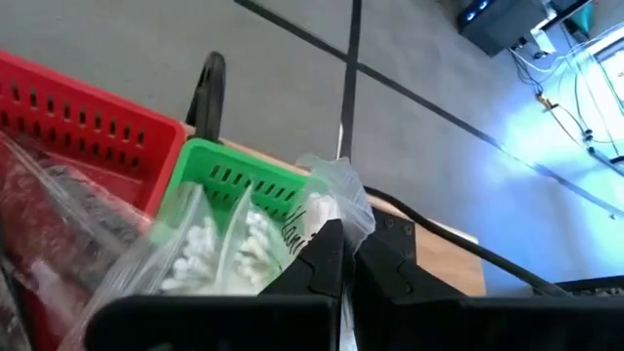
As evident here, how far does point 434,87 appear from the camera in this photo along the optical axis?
219.6cm

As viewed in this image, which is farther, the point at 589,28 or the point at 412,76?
the point at 589,28

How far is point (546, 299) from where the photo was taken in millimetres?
36

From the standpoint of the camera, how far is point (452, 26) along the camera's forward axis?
110.07 inches

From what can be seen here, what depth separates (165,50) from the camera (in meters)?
1.26

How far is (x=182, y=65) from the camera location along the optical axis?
126.8 centimetres

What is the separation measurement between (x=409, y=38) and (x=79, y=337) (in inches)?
101.24

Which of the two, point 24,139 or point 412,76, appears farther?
point 412,76

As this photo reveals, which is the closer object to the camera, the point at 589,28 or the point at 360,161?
the point at 360,161

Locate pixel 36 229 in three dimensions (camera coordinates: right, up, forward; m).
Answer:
(-0.111, -0.021, 0.126)

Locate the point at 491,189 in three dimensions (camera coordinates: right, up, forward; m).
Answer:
(1.168, -0.085, 2.046)

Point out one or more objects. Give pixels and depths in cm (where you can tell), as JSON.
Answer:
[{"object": "red basket", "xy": [79, 116], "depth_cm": 16.2}, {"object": "clear sachet", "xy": [322, 199]}]

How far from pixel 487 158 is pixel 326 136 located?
52.75 inches

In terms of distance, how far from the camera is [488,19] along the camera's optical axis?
2.70 meters

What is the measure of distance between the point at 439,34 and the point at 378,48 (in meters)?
0.89

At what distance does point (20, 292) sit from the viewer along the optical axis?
0.376 feet

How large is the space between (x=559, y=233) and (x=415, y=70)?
1.58m

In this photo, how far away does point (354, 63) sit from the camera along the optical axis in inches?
72.35
